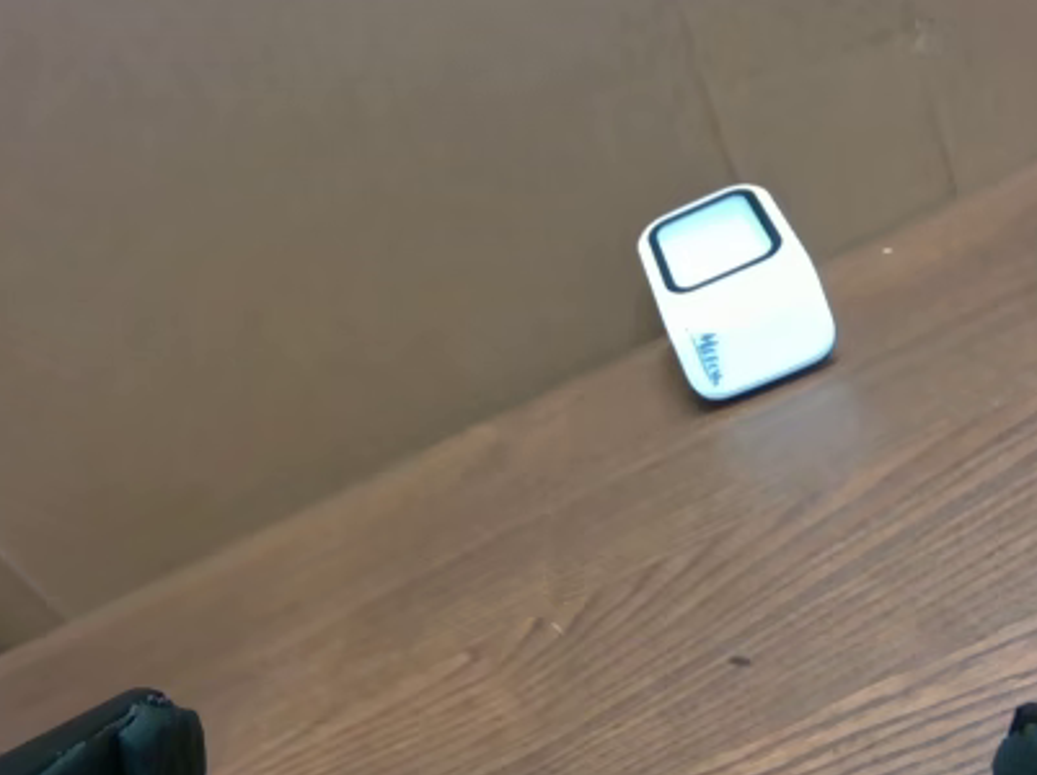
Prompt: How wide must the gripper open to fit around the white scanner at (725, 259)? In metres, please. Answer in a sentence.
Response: To grasp the white scanner at (725, 259), the gripper must open about 0.088 m.

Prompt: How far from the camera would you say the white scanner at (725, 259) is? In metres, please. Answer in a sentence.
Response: The z-distance from the camera to the white scanner at (725, 259) is 0.490 m.

